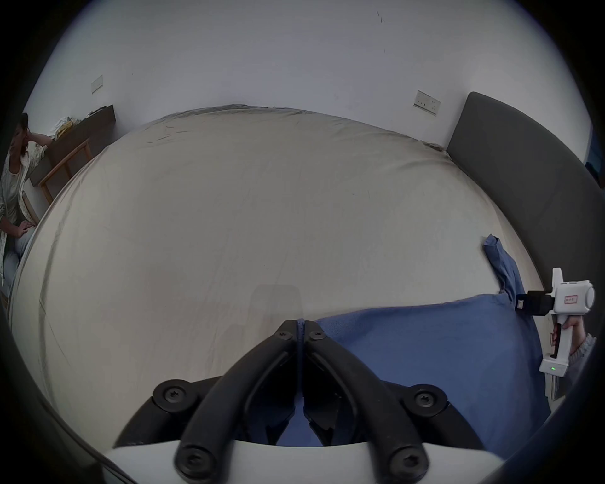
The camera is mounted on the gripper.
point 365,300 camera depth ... 18.1cm
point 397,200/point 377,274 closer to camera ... Point 377,274
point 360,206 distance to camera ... 28.3cm
